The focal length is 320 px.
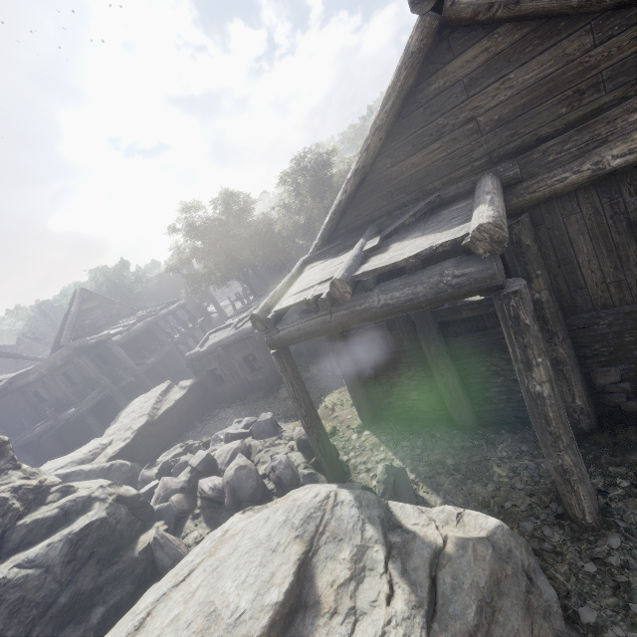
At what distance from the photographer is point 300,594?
405cm

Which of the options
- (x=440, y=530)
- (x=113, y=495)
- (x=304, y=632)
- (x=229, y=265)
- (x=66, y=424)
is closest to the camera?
(x=304, y=632)

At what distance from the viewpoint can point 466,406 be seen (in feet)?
23.4

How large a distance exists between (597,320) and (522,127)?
342cm

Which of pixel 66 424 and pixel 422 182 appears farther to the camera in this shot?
pixel 66 424

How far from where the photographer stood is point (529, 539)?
484 cm

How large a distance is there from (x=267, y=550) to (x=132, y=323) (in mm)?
20698

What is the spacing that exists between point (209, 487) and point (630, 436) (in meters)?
8.39

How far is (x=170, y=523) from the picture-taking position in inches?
294

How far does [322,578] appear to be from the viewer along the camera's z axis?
4.11m

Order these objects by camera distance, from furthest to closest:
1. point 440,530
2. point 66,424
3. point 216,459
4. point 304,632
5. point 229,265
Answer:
point 229,265 > point 66,424 > point 216,459 > point 440,530 > point 304,632

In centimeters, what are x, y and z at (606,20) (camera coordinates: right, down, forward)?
(365, -378, 404)

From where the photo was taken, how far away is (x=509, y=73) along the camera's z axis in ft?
15.4

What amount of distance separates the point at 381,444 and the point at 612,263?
5.92 metres

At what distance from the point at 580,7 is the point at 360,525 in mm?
7392

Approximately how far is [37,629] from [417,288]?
8.12m

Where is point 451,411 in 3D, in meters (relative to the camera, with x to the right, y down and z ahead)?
(3.07, 2.15, 7.37)

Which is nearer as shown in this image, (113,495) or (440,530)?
(440,530)

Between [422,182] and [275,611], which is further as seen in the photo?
[422,182]

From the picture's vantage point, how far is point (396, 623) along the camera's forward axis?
11.6 feet

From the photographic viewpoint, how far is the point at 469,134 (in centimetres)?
530

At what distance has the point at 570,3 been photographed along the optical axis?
401cm

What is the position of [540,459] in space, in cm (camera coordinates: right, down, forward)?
(415, 263, 595)
